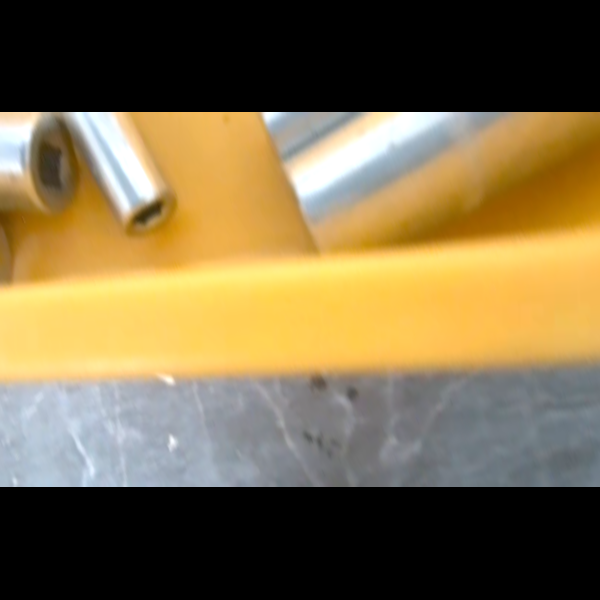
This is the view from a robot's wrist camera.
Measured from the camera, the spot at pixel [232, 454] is 93 millimetres away.
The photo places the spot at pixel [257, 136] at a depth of 96 millimetres.
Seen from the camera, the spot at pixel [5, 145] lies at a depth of 84 millimetres.
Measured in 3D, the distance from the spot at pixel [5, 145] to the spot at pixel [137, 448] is 58 millimetres.
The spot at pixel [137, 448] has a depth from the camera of 95 millimetres.
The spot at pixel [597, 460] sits 88 millimetres from the camera.
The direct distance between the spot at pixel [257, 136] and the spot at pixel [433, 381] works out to 52 millimetres.
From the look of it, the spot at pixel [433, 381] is 91 millimetres from the camera.
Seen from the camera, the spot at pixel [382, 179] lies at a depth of 77 millimetres.
